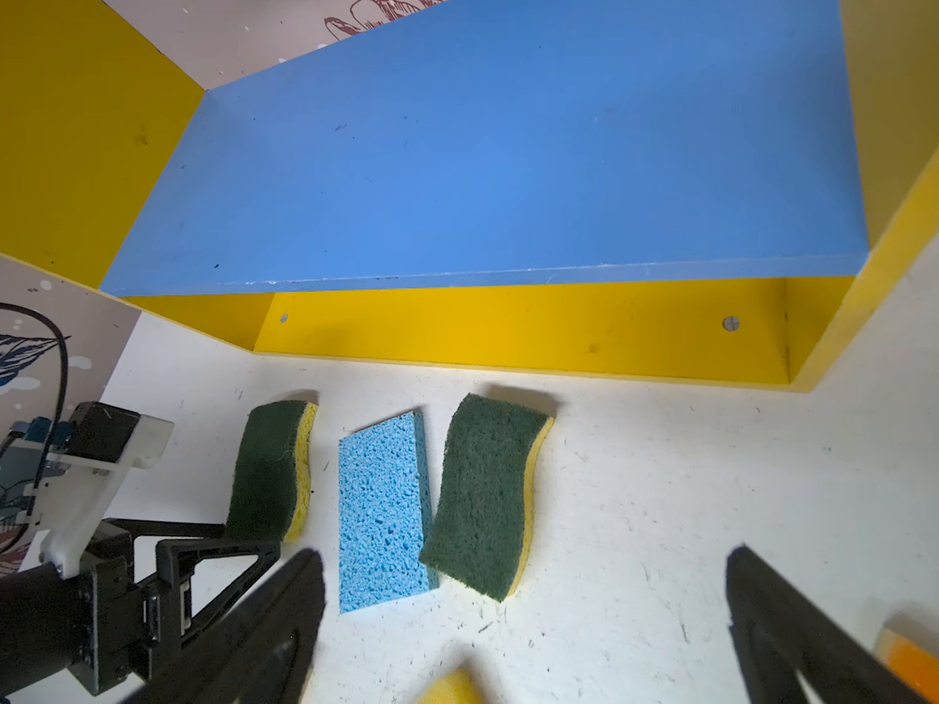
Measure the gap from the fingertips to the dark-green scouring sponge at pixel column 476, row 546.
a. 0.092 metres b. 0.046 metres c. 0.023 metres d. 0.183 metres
d.
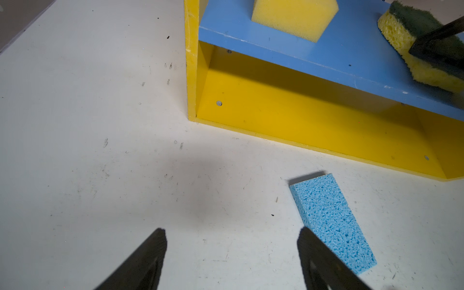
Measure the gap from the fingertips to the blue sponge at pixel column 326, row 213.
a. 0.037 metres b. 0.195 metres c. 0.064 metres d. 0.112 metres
b.
